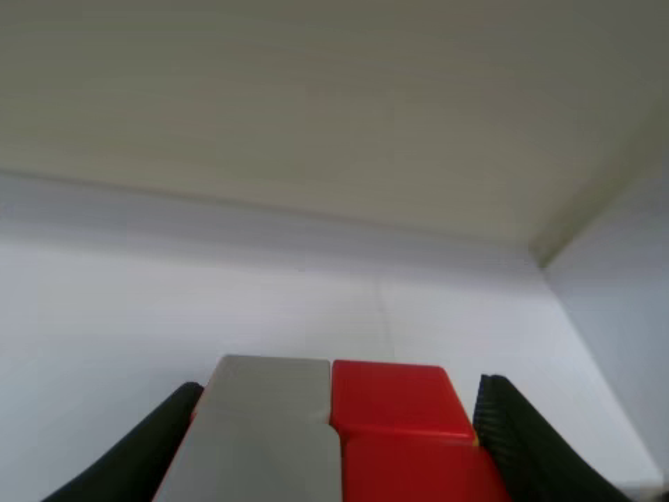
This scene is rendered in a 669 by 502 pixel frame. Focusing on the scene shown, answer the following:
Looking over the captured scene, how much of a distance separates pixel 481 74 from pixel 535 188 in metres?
0.125

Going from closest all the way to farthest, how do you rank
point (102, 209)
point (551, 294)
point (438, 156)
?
point (102, 209) → point (438, 156) → point (551, 294)

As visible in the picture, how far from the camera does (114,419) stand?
0.214 m

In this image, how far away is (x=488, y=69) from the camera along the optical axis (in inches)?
11.54

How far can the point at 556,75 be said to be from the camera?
0.997 feet

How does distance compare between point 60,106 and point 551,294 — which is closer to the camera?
point 60,106

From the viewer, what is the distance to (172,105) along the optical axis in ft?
0.909

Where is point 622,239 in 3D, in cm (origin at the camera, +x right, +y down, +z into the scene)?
(21.7, -0.9, 36.0)

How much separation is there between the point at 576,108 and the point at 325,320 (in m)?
0.227

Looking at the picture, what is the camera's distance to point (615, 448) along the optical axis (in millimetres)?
303

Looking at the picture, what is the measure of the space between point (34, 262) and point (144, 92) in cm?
12.1

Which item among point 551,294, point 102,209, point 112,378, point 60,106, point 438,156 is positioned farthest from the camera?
point 551,294

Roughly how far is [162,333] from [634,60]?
1.110ft

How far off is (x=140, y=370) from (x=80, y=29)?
18.5 centimetres

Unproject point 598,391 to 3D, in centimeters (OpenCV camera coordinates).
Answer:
(18.6, 9.9, 33.4)

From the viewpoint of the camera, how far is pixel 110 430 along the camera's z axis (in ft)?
0.690

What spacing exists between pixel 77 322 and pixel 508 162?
0.314 meters

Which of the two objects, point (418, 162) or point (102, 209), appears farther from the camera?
point (418, 162)

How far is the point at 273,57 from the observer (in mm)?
268

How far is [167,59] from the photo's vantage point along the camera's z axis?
256 mm

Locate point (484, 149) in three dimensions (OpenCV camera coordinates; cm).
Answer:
(11.0, -7.5, 34.7)

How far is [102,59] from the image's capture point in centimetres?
24.9

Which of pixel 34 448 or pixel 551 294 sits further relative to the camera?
pixel 551 294
